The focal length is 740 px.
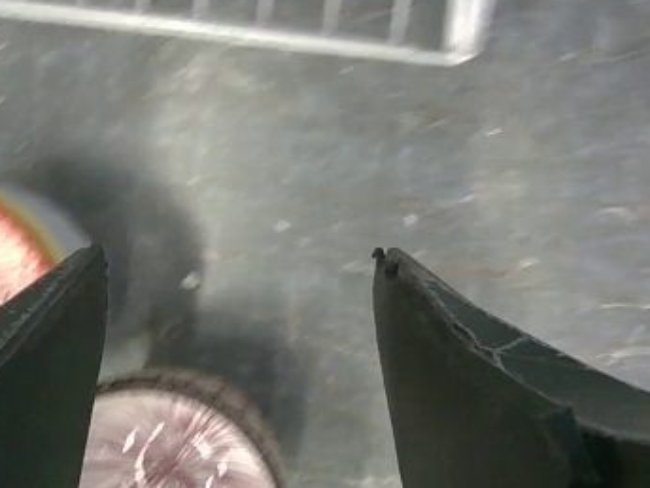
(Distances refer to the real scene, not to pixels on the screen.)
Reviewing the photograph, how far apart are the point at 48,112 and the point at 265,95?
11.4cm

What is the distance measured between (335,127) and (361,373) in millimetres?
117

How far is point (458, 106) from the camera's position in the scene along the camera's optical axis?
32.6 centimetres

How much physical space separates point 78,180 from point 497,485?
32.1cm

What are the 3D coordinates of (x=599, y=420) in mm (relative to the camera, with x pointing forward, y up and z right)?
(71, -16, 25)

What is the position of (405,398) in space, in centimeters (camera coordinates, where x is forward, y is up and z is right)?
(12.5, -2.5, 1.3)

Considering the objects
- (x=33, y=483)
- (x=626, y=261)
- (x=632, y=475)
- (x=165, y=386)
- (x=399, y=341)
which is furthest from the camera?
(x=626, y=261)

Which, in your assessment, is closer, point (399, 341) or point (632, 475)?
point (632, 475)

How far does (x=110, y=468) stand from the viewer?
1.142ft

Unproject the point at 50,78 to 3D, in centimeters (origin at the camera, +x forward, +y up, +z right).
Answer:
(35.5, 8.3, -13.8)

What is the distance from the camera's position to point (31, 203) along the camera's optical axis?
30.8 cm

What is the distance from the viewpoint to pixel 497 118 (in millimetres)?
325

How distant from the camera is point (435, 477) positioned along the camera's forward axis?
10.7 centimetres

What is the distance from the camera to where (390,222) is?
0.342 m

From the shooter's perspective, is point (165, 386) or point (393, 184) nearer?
point (165, 386)

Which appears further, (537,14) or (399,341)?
(537,14)

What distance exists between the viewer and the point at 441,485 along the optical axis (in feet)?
0.342

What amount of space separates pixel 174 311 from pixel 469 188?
0.510 ft

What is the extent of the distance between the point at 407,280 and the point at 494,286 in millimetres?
225

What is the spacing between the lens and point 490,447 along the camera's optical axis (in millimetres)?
84

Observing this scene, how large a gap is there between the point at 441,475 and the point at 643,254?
0.254m

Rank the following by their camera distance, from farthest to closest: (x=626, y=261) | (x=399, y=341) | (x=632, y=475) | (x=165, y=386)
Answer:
(x=626, y=261), (x=165, y=386), (x=399, y=341), (x=632, y=475)

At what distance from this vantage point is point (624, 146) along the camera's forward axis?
319 mm
